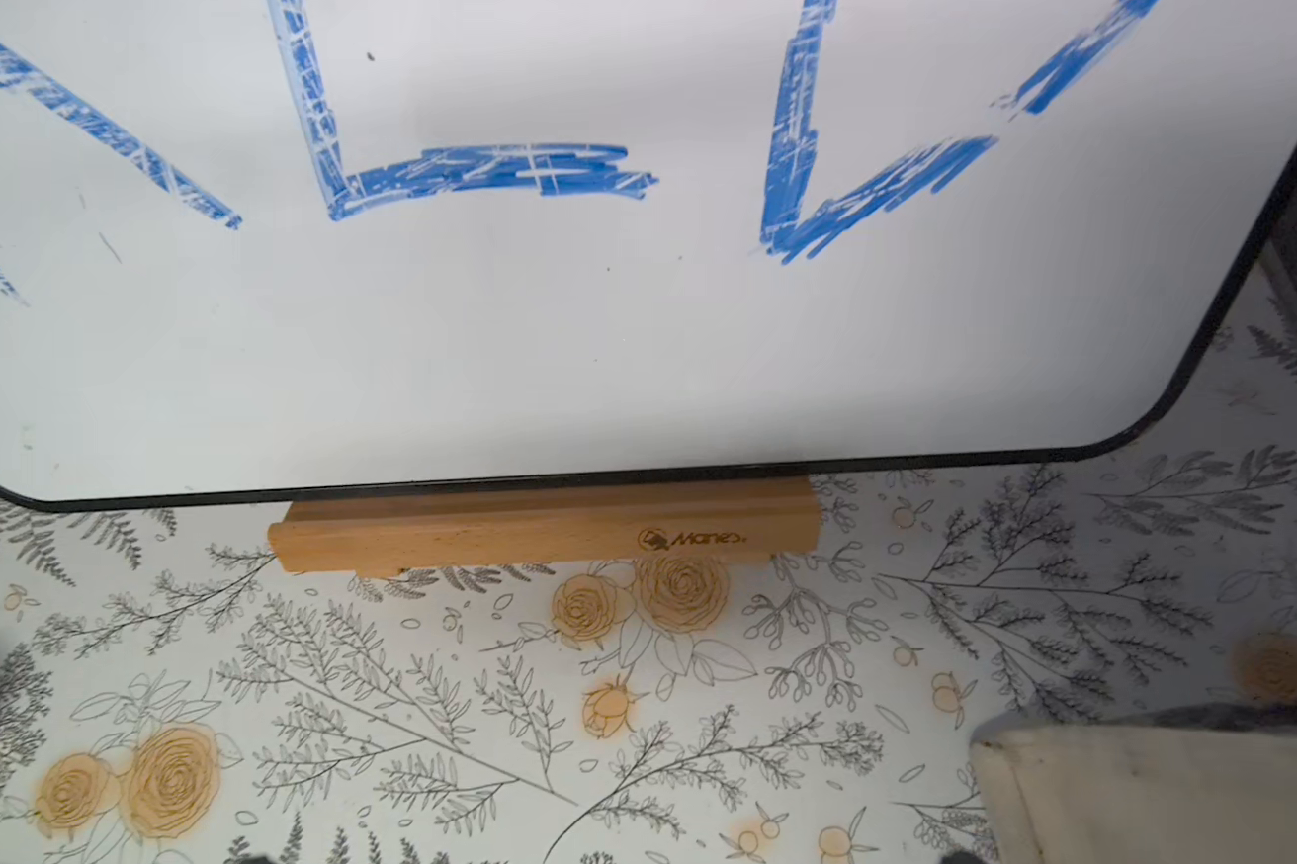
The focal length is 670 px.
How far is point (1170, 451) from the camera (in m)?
0.28
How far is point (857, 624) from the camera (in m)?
0.27
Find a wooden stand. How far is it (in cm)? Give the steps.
Pixel: (718, 519)
Opposite edges: (270, 543), (818, 516)
Size in the image = sqrt((818 - 270)**2 + (543 - 516)**2) = 549 px
Actual size ~ 18.9 cm
Depth = focal length * actual size / size in the image = 670 * 18.9 / 549 = 23.1 cm
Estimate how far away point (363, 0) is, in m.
0.15
